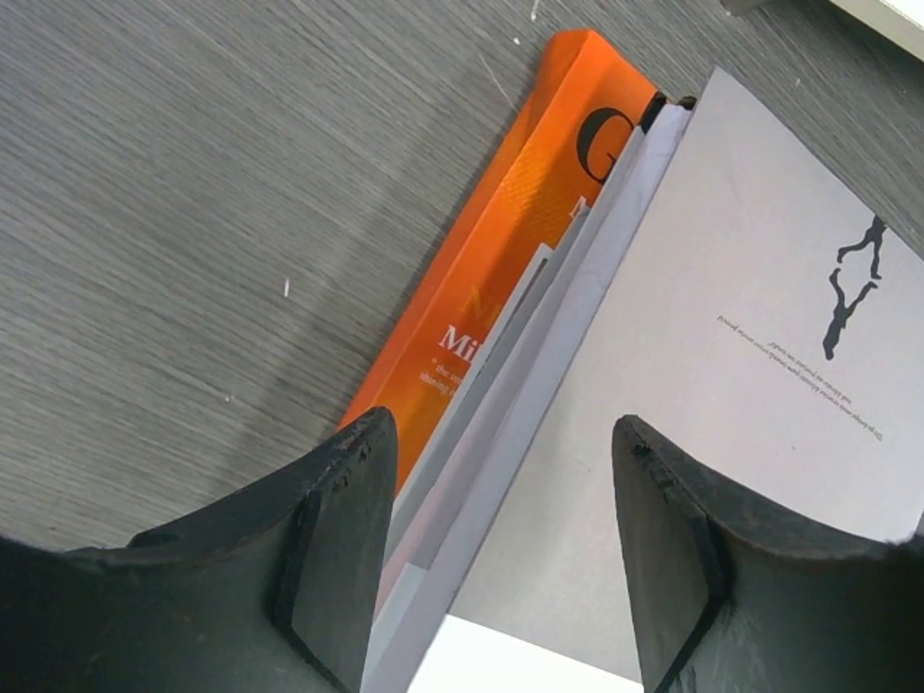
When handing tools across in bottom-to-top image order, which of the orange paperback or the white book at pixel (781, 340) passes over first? the white book
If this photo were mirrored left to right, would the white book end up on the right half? no
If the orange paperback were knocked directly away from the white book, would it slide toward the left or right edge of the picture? left
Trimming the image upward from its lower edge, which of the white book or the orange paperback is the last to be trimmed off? the orange paperback
